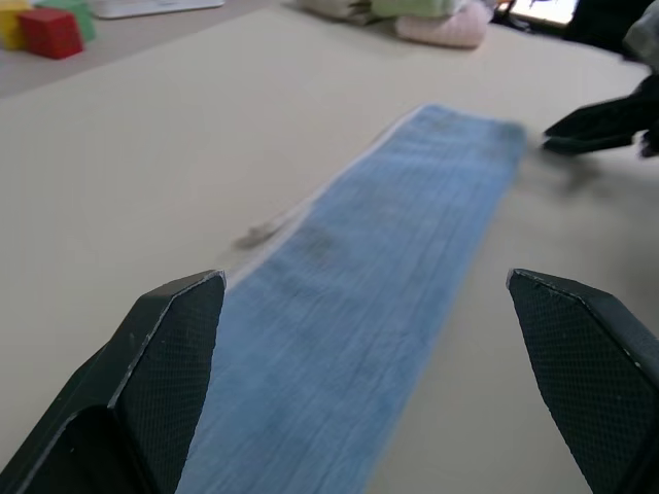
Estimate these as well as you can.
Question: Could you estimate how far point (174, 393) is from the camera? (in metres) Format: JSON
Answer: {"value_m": 0.070}

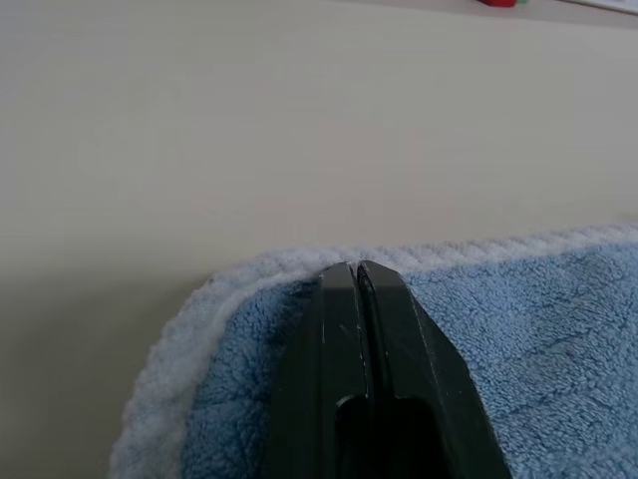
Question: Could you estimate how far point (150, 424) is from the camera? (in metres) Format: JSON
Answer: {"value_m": 0.070}

